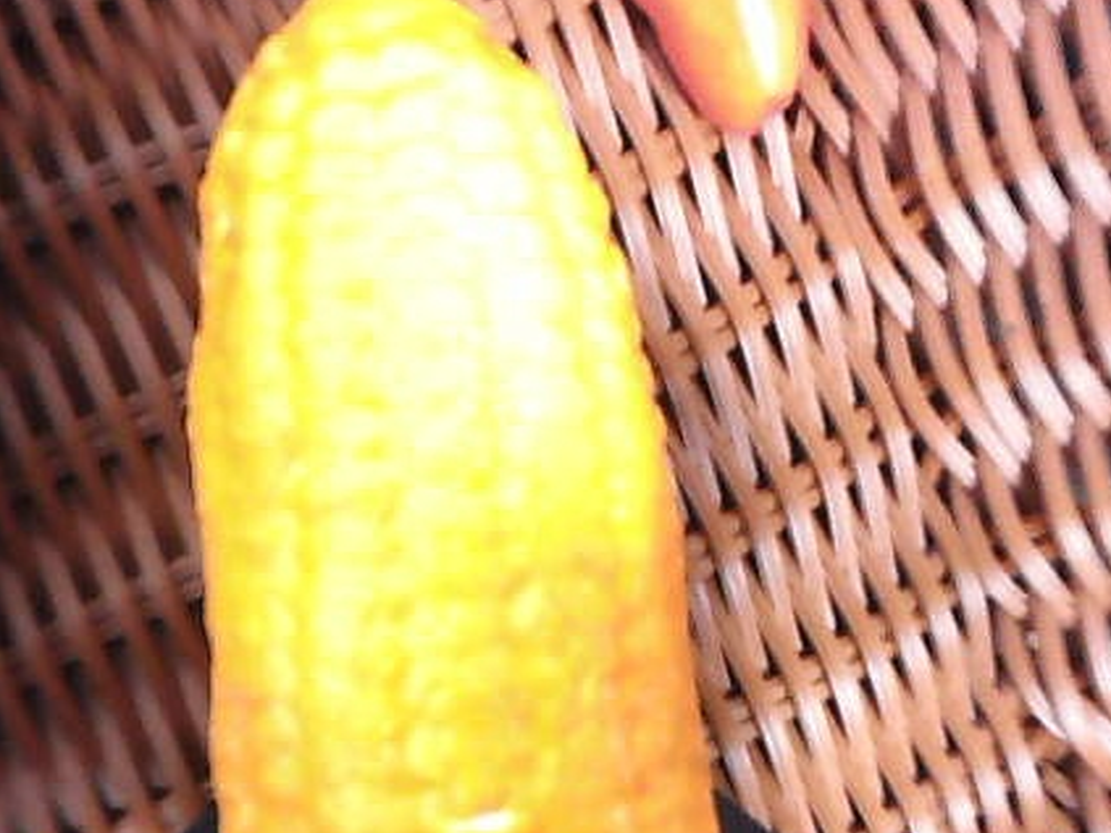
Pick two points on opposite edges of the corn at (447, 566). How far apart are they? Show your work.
Real span ≈ 3.8 cm
Edges: (206, 583), (681, 550)
Apparent span = sqrt((681 - 206)^2 + (583 - 550)^2) = 476 px
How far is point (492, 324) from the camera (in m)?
0.089
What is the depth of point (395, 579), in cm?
8.6
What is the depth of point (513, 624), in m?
0.086
